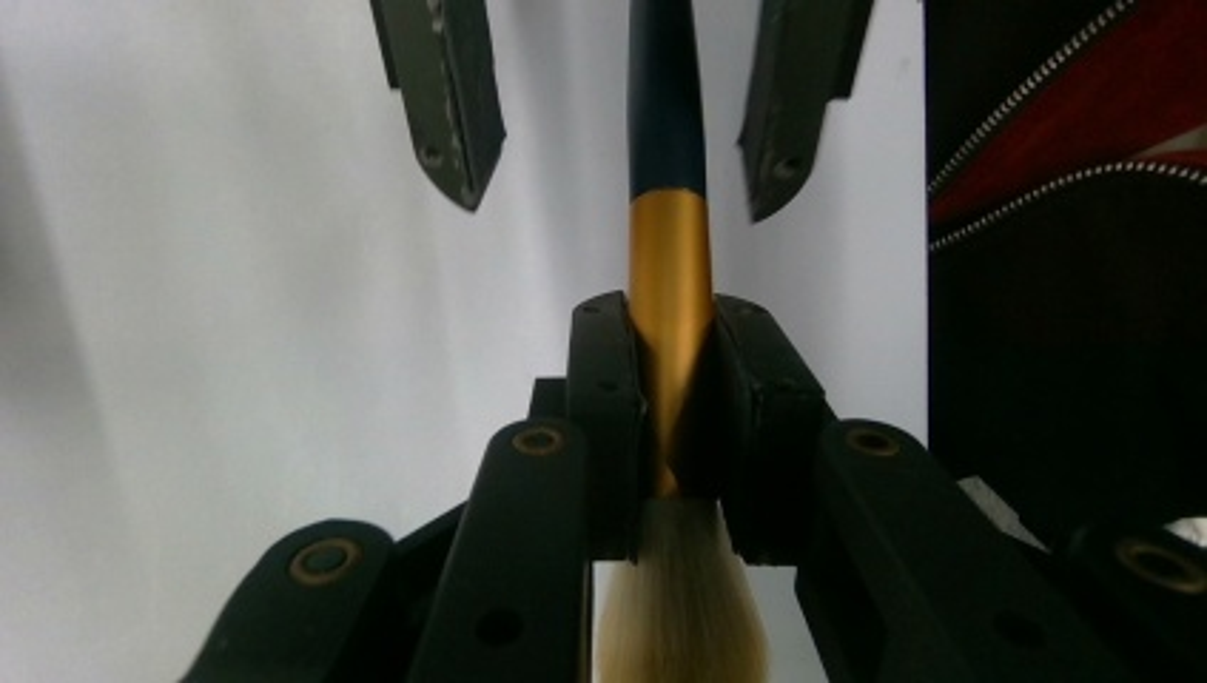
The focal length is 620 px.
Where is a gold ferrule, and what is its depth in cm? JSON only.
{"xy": [667, 212], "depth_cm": 9.6}
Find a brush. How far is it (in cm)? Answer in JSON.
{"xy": [681, 627], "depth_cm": 7.9}
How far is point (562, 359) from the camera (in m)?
0.196
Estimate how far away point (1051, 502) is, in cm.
26.3
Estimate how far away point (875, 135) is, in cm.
19.6
